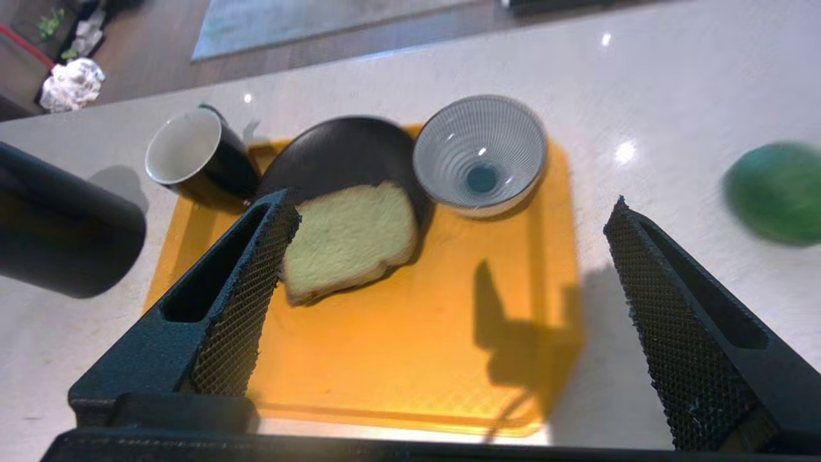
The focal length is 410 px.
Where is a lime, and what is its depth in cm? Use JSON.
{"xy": [776, 193], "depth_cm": 29.8}
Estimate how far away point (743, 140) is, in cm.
36.8
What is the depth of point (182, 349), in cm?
6.9
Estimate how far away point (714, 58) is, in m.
0.406
